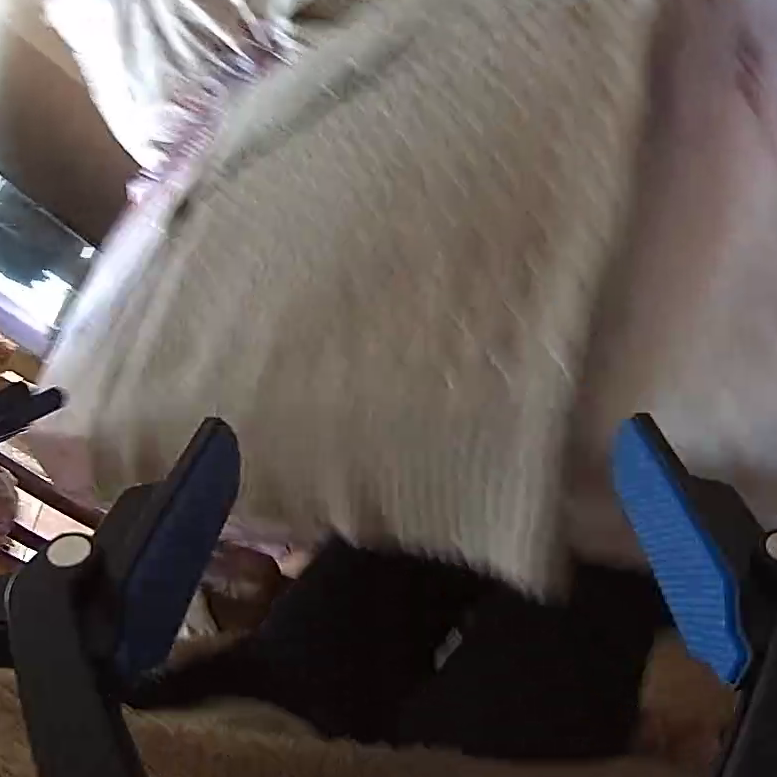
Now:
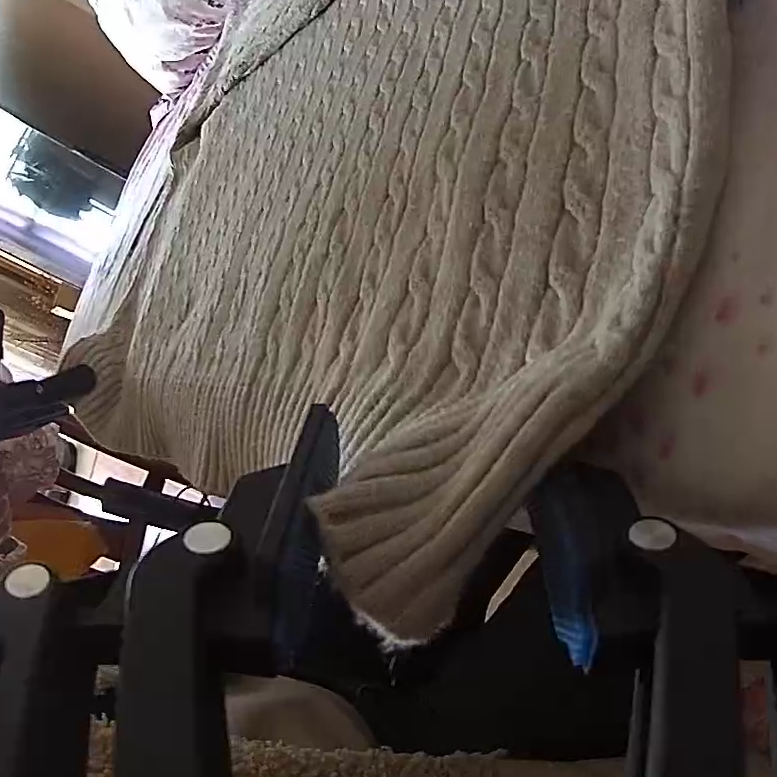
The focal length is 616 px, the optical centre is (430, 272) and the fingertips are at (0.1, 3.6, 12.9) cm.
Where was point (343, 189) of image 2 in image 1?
[350, 261]
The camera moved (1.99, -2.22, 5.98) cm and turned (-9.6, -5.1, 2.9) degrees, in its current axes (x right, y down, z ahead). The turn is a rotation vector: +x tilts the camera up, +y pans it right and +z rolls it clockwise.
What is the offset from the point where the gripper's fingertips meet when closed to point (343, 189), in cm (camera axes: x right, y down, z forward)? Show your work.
Same point in image 1: (350, 261)
Lens distortion: small
Without the rotation = (350, 261) rotated by (9.6, 5.1, -2.9) degrees = (401, 160)
Disparity in x = 401 − 343 = 58 px
Pixels from centre = 401 − 430 = -29 px
Depth = (focal length × move right − pixels from centre × move ahead) ÷ disparity = (616 × 1.99 − (-29) × 5.98) ÷ 58 = (1225.84 − (-173.42)) ÷ 58 = 1399.26 ÷ 58 = 24.1 cm
Right of the camera = (x − centre x) × depth ÷ focal length = (343 − 430) × 24.1 ÷ 616 = -3.4 cm
Down from the camera = (y − centre y) × depth ÷ focal length = (189 − 272) × 24.1 ÷ 616 = -3.2 cm
Offset = (right, down, depth) − fingertips = (-3.4, -3.2, 24.1) − (0.1, 3.6, 12.9) = (-3.5, -6.8, 11.2) cm
Is that point where the fingertips would close? no
